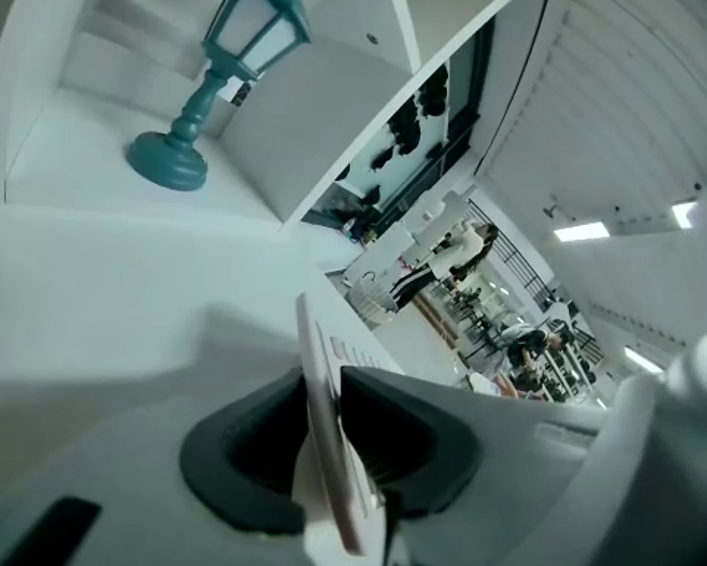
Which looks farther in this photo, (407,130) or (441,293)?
(441,293)

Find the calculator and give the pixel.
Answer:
(310, 340)

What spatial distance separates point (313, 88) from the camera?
221 millimetres

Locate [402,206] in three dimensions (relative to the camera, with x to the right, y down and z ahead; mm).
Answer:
(700, -1060, 3005)

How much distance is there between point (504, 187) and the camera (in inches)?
150.26

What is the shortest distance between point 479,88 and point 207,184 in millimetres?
3140

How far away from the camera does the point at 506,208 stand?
13.012ft

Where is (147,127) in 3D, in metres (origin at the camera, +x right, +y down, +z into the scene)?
(-0.229, -0.178, 0.149)

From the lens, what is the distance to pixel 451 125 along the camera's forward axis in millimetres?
2442

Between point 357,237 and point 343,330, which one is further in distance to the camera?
point 357,237

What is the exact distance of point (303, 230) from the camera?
1.534 m

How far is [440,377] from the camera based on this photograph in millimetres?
2819

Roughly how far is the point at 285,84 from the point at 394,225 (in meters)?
2.239

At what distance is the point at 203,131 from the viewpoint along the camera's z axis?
0.847 feet

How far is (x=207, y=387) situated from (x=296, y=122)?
0.298 m

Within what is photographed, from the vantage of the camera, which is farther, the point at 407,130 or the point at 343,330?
the point at 407,130

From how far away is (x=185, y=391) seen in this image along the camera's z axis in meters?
0.080

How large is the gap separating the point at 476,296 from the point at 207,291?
18.107 feet
